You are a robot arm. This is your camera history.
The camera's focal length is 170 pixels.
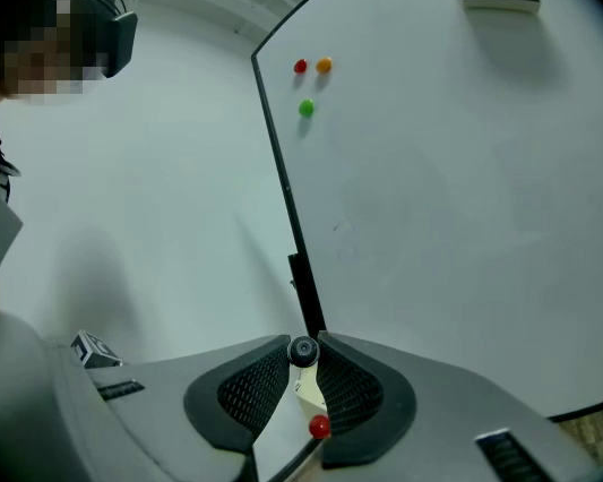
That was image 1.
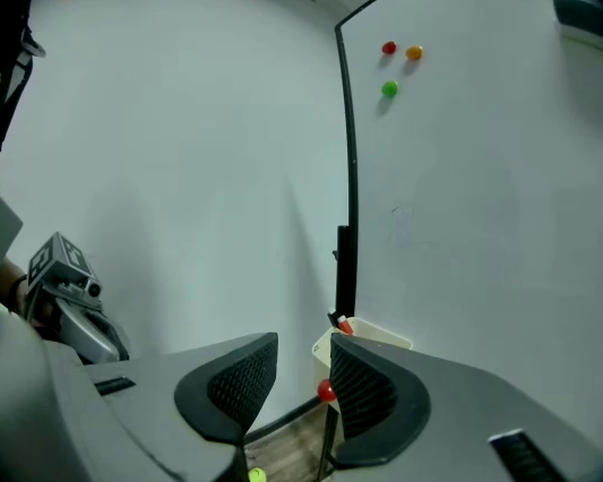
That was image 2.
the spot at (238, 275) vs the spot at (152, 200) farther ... the spot at (238, 275)
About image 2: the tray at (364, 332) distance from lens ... 0.263m
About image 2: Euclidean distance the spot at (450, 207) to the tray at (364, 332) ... 0.233m
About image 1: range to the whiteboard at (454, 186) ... 0.133m
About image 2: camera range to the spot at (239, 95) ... 0.573m
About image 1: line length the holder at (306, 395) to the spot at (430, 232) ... 0.262m
